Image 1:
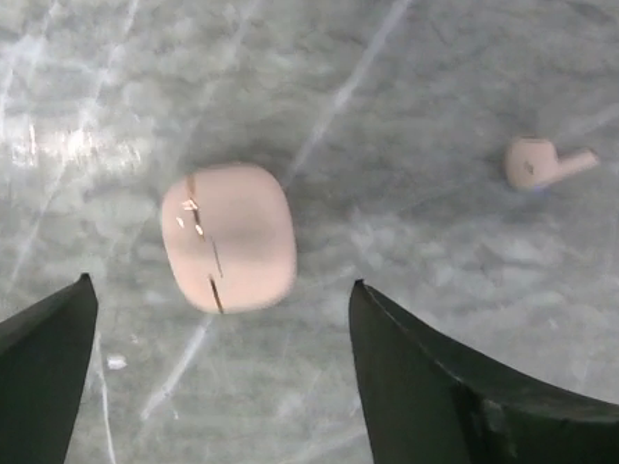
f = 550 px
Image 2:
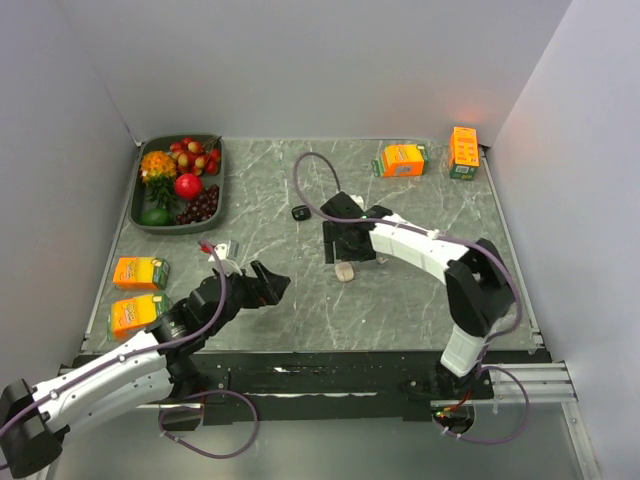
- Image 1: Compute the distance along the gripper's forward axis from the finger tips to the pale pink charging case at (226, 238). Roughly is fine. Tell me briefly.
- Roughly 3 centimeters.
